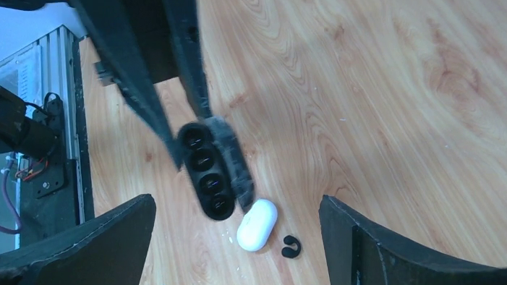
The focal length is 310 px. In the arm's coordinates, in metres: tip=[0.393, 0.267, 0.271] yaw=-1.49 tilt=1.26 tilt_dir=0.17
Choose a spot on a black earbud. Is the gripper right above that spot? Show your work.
Black earbud: pixel (290, 254)
Where the gripper would land: (300, 252)
Gap right in the picture ≈ -0.012 m
Gap up in the picture ≈ -0.002 m
Picture right, in the arm's axes = (cos(yaw), sin(yaw)) = (cos(-1.49), sin(-1.49)) = (0.081, -0.997)
Picture up, in the arm's axes = (-sin(yaw), cos(yaw)) = (0.997, 0.081)
Move = gap right × picture right + gap up × picture up = -0.012 × (0.081, -0.997) + (-0.002) × (0.997, 0.081) = (-0.003, 0.012) m
New position = tip + move = (0.393, 0.267) + (-0.003, 0.012) = (0.390, 0.279) m
Length of the move = √((-0.003)² + 0.012²) = 0.012 m
Lined up (within 0.02 m)? 0.012 < 0.02, so yes
